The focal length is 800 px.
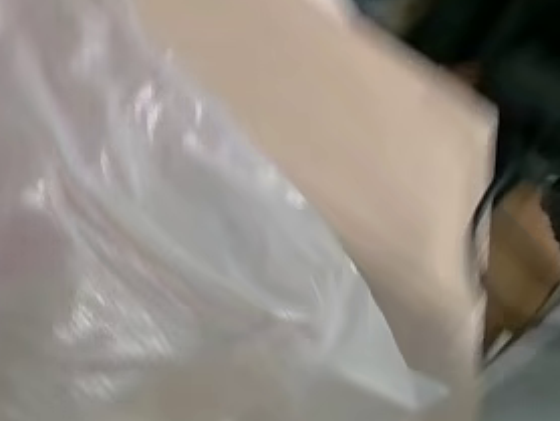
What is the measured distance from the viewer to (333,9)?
75.8 centimetres

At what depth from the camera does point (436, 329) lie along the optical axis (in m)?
0.410

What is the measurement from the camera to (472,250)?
0.495m

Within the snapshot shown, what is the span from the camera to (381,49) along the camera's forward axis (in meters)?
0.741
